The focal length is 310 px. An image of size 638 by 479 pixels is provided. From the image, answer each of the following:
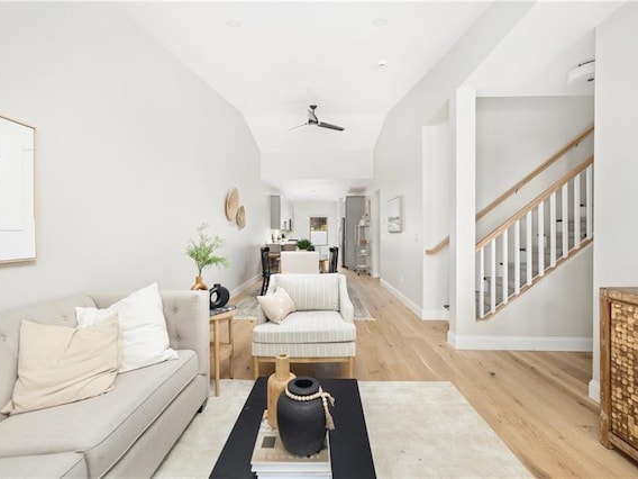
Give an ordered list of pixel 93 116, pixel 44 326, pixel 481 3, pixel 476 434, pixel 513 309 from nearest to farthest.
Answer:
pixel 44 326 → pixel 476 434 → pixel 93 116 → pixel 481 3 → pixel 513 309

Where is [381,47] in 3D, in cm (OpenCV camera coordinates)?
(67, -206, 332)

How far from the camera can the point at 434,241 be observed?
4170 millimetres

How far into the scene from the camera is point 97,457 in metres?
1.08

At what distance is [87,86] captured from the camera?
214cm

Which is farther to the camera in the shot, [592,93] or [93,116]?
[592,93]

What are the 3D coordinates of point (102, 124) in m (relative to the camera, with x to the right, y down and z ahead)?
(-1.62, -0.86, 2.29)

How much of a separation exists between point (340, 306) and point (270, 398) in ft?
5.24

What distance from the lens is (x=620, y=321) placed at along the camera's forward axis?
1614 mm

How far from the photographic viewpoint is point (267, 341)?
230 cm

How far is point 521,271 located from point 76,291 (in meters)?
4.27

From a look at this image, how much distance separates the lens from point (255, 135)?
6.64 metres

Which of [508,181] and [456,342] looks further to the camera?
[508,181]

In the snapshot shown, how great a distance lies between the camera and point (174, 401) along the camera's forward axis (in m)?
1.63

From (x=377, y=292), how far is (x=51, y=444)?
17.6 ft

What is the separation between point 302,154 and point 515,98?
14.7 feet

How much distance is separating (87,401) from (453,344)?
9.95ft

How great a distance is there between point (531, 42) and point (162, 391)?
136 inches

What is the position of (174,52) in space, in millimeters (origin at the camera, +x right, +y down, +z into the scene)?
(-1562, -2023, 3316)

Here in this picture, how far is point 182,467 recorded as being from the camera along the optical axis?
1507mm

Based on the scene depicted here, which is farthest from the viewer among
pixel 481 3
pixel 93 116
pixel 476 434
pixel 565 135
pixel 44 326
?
pixel 565 135

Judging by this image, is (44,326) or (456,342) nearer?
(44,326)

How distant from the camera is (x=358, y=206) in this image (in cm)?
947
